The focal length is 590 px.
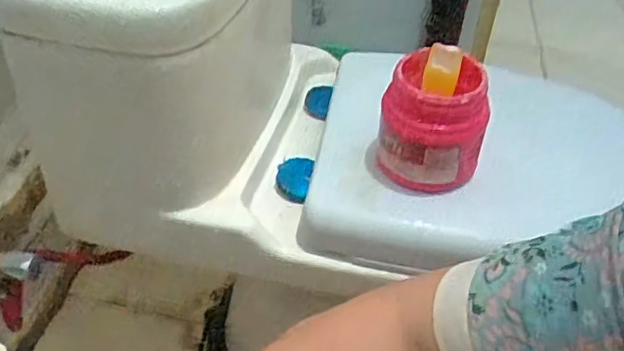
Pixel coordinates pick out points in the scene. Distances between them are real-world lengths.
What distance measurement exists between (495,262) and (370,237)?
9.58 inches

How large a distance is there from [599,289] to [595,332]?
20mm

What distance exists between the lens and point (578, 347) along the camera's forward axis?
0.910 ft

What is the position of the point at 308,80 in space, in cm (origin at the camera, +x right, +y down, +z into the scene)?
(-0.5, -12.9, 80.7)

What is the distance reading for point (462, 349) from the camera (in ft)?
1.043

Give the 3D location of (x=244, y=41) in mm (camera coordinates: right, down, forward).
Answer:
(-87, -172, 760)

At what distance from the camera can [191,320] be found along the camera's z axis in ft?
3.202

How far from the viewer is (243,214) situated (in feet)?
1.970

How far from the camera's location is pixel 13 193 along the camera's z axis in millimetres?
742

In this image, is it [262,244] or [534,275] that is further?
[262,244]

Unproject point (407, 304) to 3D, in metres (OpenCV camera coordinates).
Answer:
(0.056, 0.076, 0.348)

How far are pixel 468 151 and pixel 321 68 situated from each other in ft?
1.123

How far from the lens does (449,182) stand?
565mm

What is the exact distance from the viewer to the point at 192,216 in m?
0.591

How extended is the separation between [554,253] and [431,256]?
0.276 metres

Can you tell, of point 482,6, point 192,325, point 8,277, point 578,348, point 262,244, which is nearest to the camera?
point 578,348

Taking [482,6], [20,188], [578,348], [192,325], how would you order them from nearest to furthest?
[578,348], [20,188], [192,325], [482,6]

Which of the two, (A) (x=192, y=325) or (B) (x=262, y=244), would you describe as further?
(A) (x=192, y=325)

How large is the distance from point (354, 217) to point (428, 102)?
5.21 inches

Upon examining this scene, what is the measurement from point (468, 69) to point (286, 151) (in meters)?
0.281

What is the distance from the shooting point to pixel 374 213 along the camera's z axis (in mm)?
570

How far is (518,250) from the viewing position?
0.326 m

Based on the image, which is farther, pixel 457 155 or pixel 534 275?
pixel 457 155
